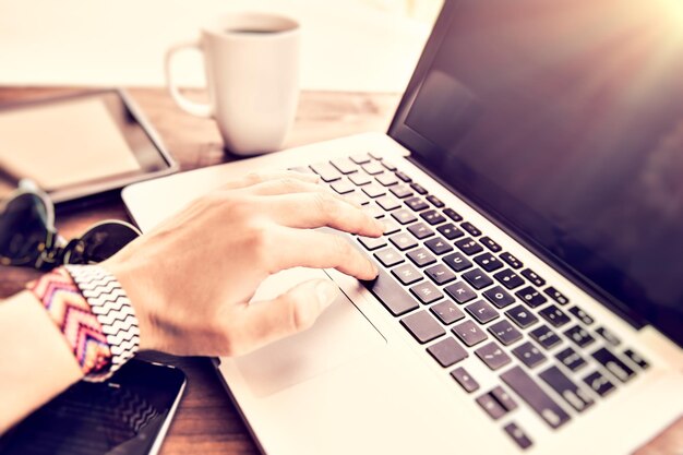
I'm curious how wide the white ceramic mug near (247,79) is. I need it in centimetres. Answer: Around 10.5 cm.
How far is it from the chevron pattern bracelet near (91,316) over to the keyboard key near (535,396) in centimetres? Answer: Around 22.6 cm.
